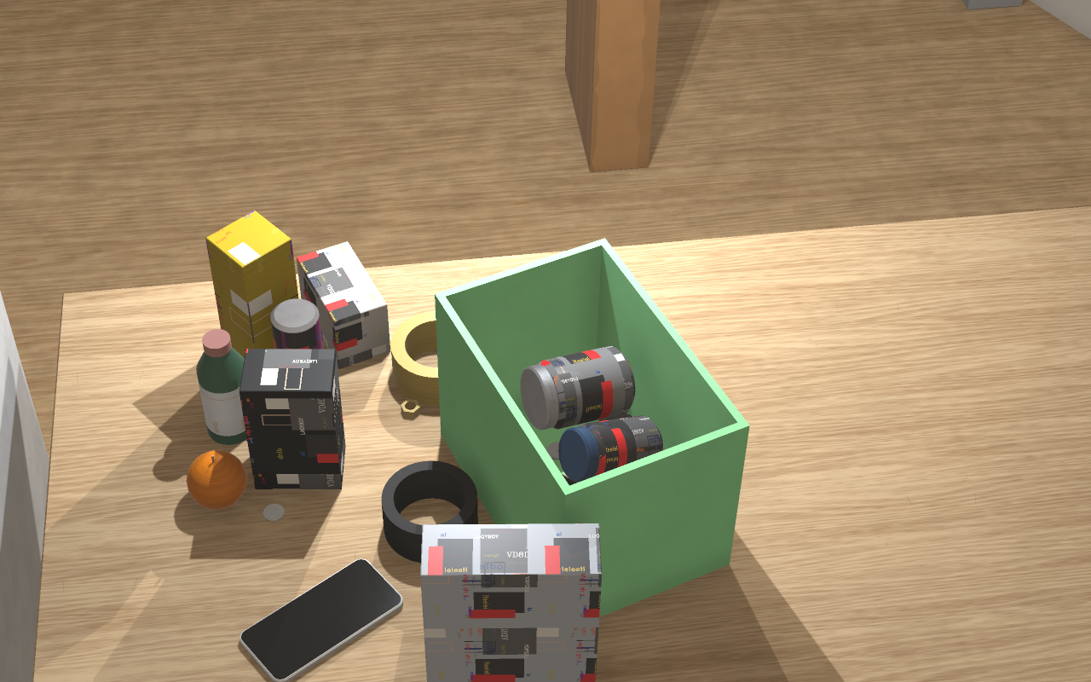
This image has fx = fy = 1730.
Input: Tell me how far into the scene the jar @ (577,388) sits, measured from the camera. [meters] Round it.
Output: 1.8 meters.
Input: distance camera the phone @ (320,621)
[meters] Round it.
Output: 1.8 meters.
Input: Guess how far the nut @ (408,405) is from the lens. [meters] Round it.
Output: 2.0 meters.
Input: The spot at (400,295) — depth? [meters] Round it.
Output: 2.1 meters.
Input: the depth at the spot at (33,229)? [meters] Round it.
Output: 3.4 meters.
